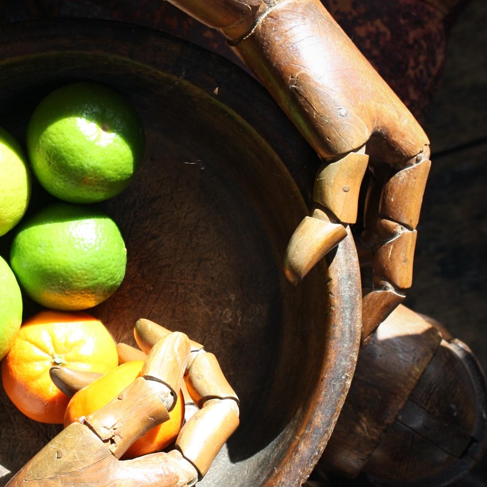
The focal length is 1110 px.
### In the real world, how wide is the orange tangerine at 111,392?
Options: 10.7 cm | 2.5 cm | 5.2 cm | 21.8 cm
5.2 cm

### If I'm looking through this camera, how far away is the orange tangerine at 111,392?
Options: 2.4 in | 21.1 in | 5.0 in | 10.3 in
21.1 in

